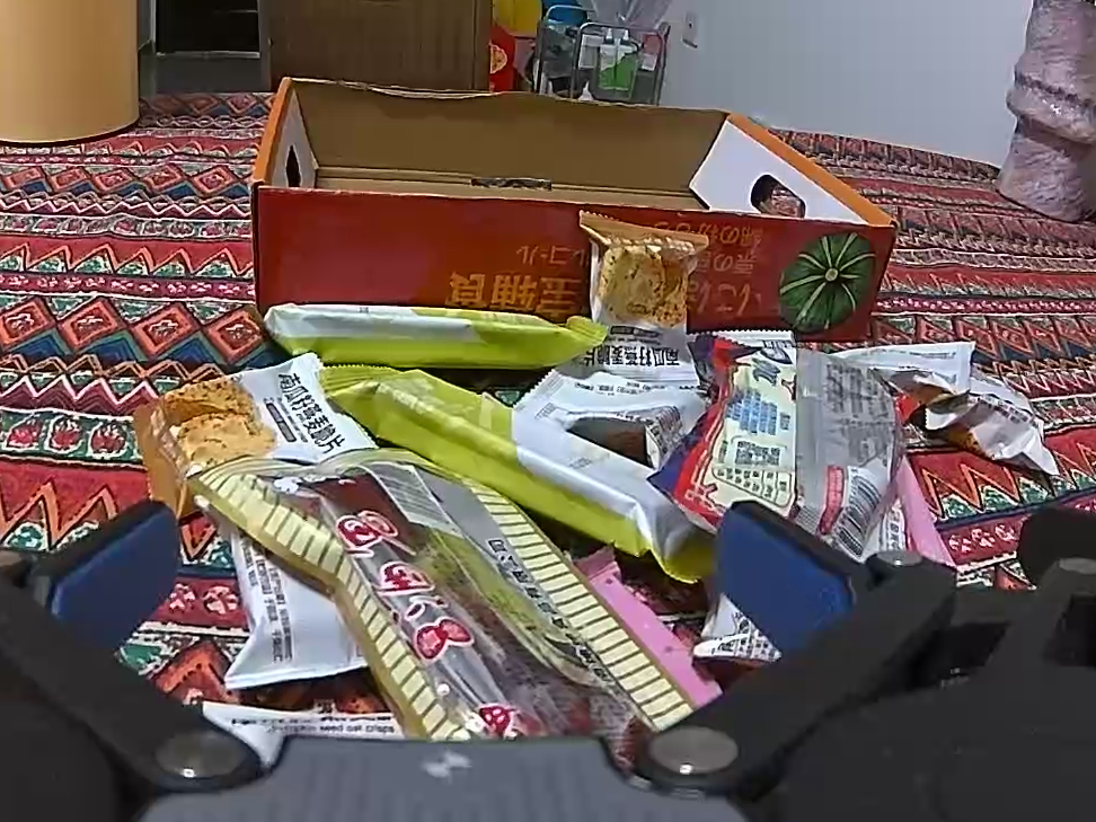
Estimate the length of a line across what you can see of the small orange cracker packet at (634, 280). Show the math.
Physical span ≈ 4.6 cm
Edge pixels: (625, 328), (645, 226)
Span in pixels = sqrt((645 - 625)^2 + (328 - 226)^2) = 104 px
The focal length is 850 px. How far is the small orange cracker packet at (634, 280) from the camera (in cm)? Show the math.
Depth = focal length * physical span / span in pixels = 850 * 4.6 / 104 = 37.6 cm
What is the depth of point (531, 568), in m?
0.229
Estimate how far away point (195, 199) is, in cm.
52.6
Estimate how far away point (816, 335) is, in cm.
42.3
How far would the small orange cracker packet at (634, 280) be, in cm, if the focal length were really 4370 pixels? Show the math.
Depth = focal length * physical span / span in pixels = 4370 * 4.6 / 104 = 193.3 cm
